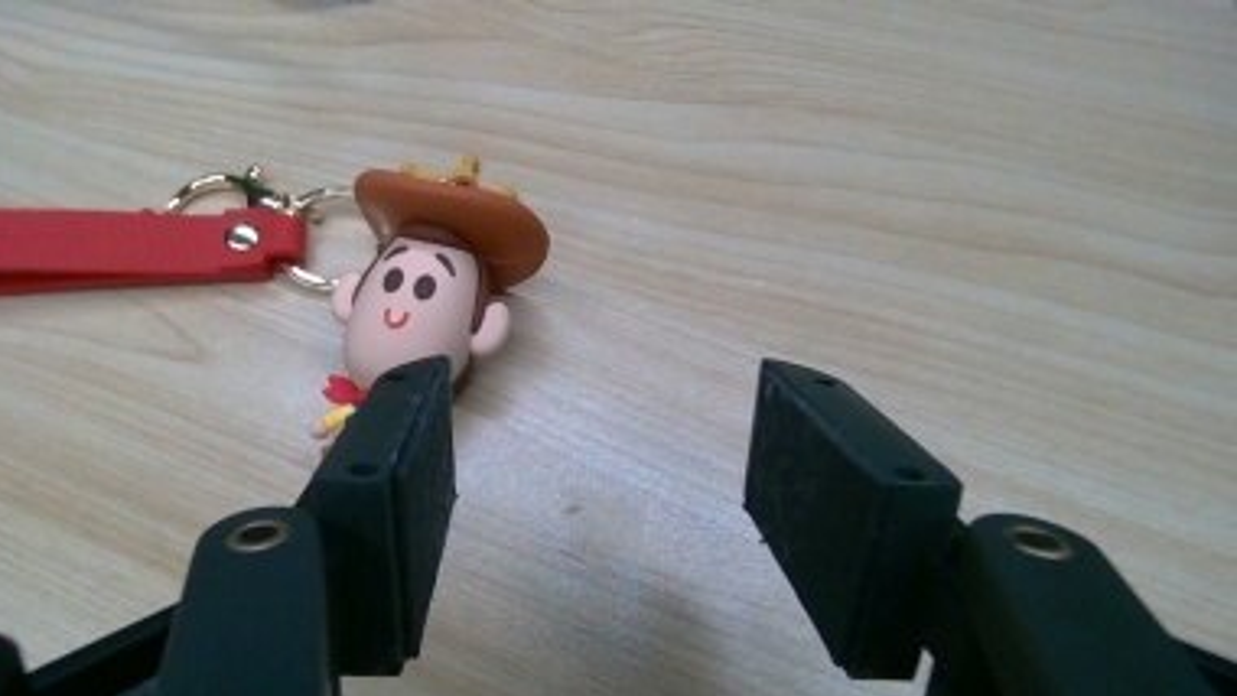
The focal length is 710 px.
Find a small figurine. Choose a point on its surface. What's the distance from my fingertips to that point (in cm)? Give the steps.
Where the fingertips would meet: pixel (601, 431), depth ≈ 11.2 cm
Small figurine: pixel (463, 235), depth ≈ 13.7 cm
Forward = object depth − fingertip depth = 13.7 − 11.2 = 2.5 cm
Right of the fingertips ≈ -2.5 cm
Down from the fingertips ≈ -3.6 cm
Distance = √(forward² + right² + down²) = √(2.5² + (-2.5)² + (-3.6)²) = 5.0 cm
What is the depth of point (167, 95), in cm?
19.9
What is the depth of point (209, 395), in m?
0.14
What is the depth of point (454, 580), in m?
0.12
